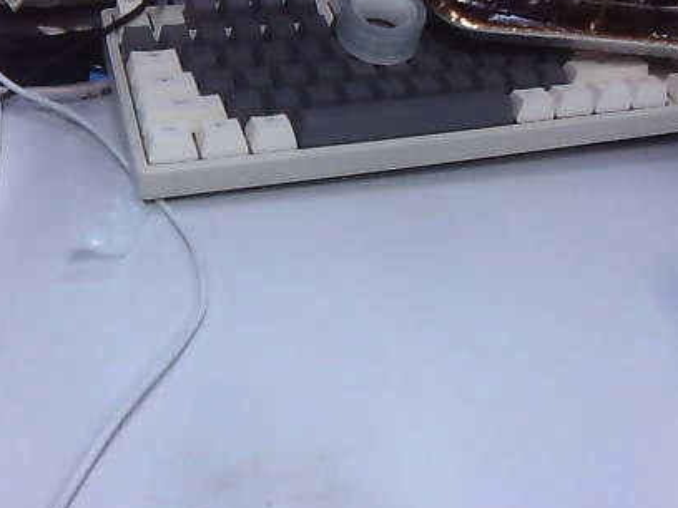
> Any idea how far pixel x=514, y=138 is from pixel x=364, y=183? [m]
The estimated distance from pixel x=364, y=183 to pixel x=514, y=138 is 0.077 meters.
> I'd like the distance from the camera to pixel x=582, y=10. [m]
From the lens, pixel x=582, y=10 is about 0.406 meters away.
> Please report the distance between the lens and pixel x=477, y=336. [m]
In camera coordinates, pixel x=477, y=336 has a depth of 0.301 meters.
